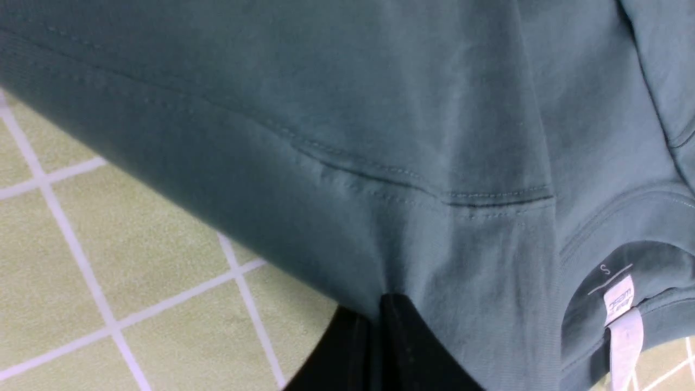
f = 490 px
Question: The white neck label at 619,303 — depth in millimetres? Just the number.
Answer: 226

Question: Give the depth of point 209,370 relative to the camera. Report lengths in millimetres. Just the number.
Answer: 163

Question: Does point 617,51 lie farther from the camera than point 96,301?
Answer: Yes

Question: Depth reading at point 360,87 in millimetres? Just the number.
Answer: 162

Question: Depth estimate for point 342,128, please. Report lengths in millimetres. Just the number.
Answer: 162

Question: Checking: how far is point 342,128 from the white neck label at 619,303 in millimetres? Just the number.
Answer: 157

